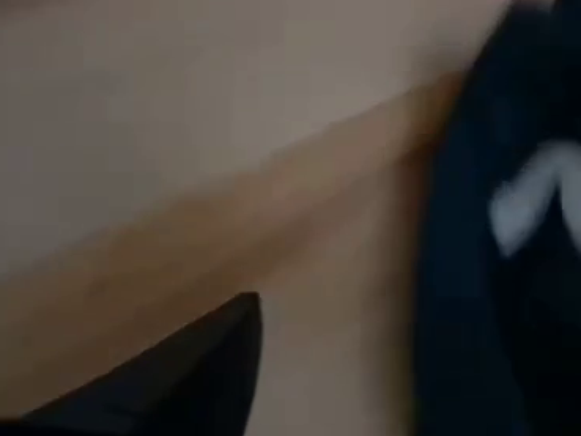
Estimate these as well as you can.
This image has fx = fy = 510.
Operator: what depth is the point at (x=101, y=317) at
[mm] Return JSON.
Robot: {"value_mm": 118}
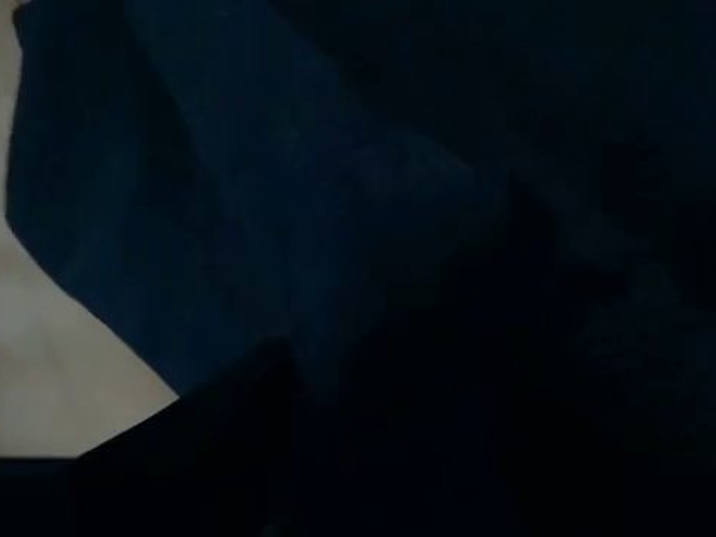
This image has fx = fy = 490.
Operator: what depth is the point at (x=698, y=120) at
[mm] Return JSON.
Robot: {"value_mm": 99}
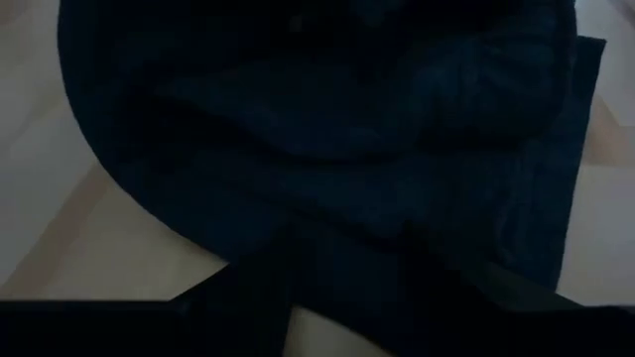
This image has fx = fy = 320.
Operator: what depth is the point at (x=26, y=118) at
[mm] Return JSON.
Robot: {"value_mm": 149}
